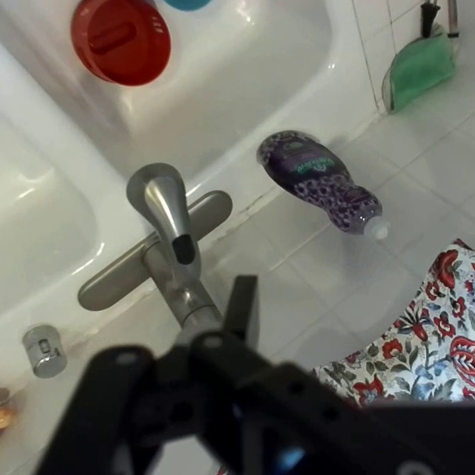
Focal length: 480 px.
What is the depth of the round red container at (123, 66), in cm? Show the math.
Actual span ≈ 13.2 cm
Opposite edges: (72, 43), (170, 43)
Apparent span = 170 − 72 = 98 px
Distance from the camera = focal length × actual span / apparent span = 480 × 13.2 / 98 = 64.7 cm
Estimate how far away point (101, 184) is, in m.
0.635
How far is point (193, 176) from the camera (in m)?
0.691
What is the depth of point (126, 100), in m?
0.759
